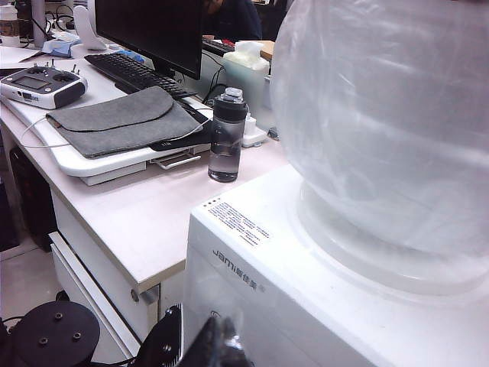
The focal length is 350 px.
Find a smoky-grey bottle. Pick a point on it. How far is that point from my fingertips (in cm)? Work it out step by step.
Where the fingertips would meet: at (216, 317), depth ≈ 9.6 cm
Smoky-grey bottle: at (230, 106), depth ≈ 70.1 cm
Forward = object depth - fingertip depth = 70.1 - 9.6 = 60.5 cm
Right of the fingertips ≈ -2.8 cm
Down from the fingertips ≈ -19.0 cm
Distance = sqrt(forward^2 + right^2 + down^2) = sqrt(60.5^2 + (-2.8)^2 + (-19.0)^2) = 63.5 cm
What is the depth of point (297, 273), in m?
0.298
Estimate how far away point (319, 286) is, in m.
0.288
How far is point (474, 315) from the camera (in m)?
0.282
